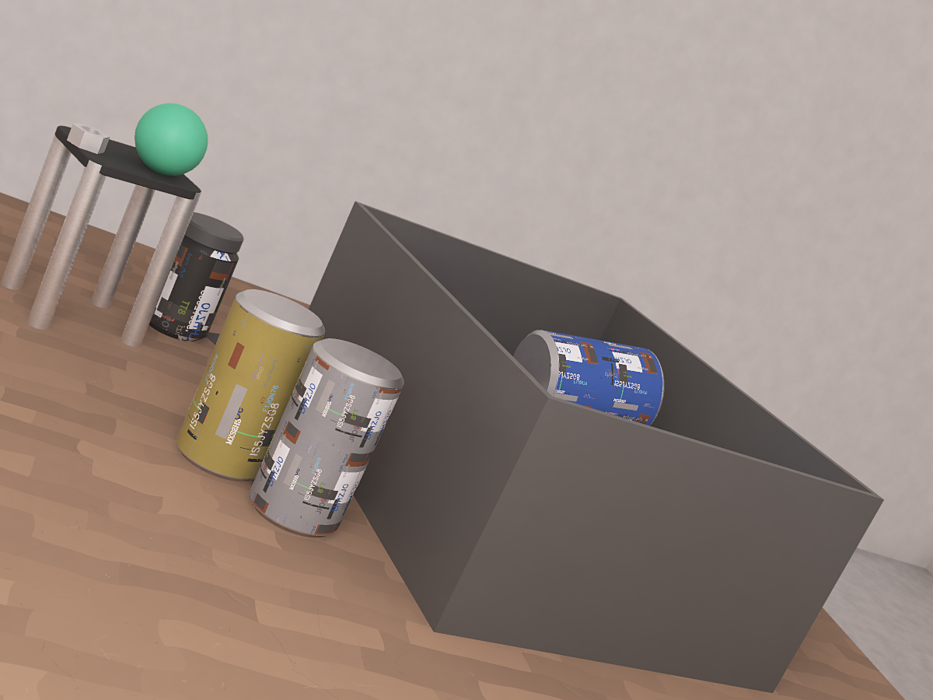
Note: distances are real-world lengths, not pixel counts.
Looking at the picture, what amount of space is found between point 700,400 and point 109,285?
1.703 ft

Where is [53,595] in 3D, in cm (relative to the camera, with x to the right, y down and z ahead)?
(-21.4, 12.7, 65.1)

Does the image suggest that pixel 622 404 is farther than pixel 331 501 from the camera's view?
Yes

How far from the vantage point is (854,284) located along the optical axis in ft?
14.027

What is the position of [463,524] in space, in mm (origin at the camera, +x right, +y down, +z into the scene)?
(-2, 111, 799)

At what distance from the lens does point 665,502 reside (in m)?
0.825

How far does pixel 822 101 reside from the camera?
3955 mm

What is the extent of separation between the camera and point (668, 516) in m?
0.831

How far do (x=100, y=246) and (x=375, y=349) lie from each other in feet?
1.350

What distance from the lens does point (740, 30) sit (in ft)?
12.360

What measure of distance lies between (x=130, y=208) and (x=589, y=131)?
2.800 meters

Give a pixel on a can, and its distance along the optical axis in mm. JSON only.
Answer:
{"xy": [247, 384], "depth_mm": 848}

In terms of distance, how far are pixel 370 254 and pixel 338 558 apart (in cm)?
29.4

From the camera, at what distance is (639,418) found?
102.3cm

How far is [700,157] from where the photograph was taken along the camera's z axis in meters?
3.890

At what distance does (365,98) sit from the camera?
11.399ft

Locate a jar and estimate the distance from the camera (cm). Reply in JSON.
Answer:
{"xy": [197, 279], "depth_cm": 107.4}

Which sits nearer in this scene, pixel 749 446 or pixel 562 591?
pixel 562 591

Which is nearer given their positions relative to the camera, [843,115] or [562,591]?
[562,591]
